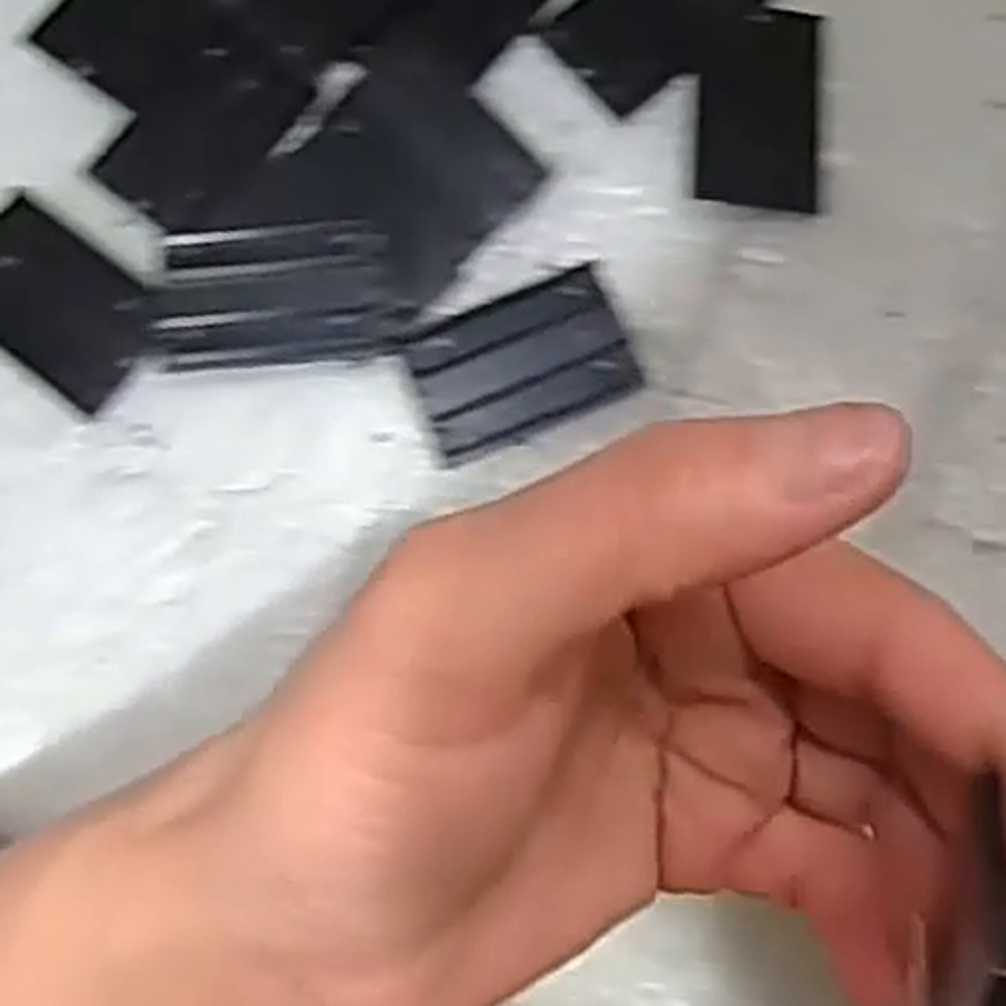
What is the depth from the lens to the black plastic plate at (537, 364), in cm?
33.6
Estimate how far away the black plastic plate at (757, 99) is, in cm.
35.0
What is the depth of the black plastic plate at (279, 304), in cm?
33.6
